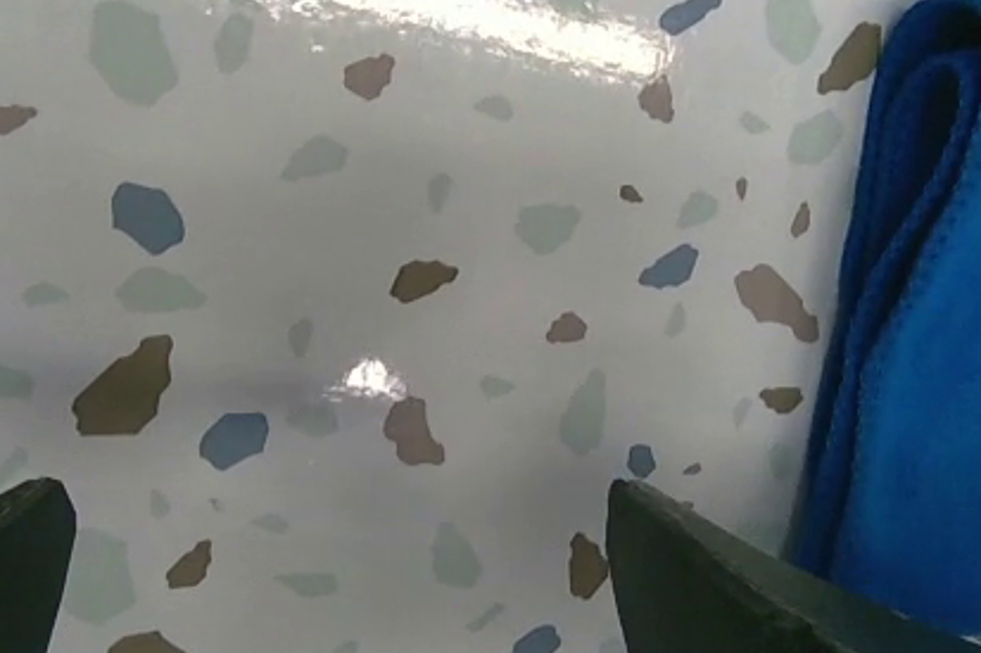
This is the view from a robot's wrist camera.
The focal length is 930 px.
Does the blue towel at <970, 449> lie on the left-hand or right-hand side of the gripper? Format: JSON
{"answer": "right"}
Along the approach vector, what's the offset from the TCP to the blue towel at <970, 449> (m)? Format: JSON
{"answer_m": 0.059}
